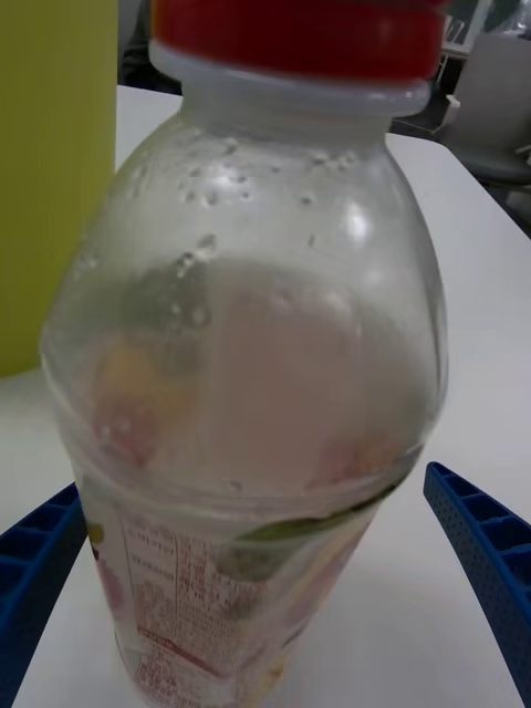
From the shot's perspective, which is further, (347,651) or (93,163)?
(93,163)

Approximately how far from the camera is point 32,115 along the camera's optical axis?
17.7 centimetres

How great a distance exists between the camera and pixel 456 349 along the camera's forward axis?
31.7 centimetres

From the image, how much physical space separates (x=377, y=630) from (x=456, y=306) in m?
0.268

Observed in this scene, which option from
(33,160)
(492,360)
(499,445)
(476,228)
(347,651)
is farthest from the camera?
(476,228)

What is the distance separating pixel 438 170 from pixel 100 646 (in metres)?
0.670

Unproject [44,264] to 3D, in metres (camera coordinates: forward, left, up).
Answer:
(0.219, 0.109, 0.047)

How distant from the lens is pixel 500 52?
214.6 cm

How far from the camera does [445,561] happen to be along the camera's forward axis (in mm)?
198

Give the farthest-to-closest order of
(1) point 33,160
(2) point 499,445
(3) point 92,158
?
(2) point 499,445 → (3) point 92,158 → (1) point 33,160

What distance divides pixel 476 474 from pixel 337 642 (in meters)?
0.122

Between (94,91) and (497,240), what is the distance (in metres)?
0.432

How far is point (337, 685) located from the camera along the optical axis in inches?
6.10

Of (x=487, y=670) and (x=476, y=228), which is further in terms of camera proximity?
(x=476, y=228)

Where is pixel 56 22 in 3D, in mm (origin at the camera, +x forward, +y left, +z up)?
(167, 79, 130)

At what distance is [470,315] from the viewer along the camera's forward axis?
35.3 cm

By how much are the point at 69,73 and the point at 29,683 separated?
233mm

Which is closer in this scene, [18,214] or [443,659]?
[443,659]

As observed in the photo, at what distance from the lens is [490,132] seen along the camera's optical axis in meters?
2.323

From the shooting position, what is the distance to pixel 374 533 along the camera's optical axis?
0.203 metres

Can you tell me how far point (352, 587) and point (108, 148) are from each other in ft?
0.806

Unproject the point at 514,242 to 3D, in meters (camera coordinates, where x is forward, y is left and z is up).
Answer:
(0.475, -0.280, 0.127)

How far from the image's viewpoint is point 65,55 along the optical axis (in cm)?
17.7
